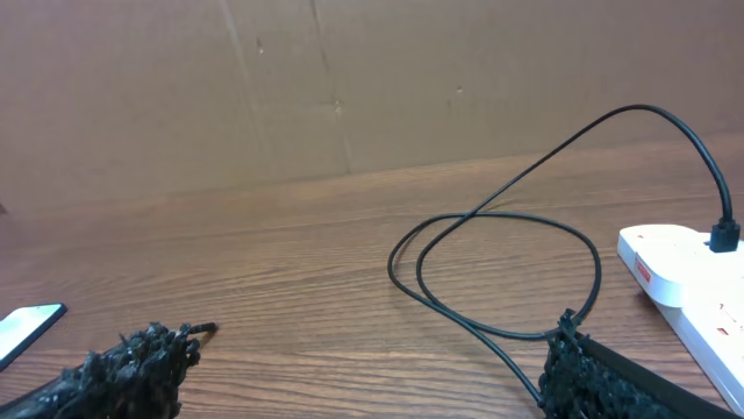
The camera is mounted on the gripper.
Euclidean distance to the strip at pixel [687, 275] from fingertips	0.271 m
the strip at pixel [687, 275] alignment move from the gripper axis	0.217 m to the right, 0.076 m down
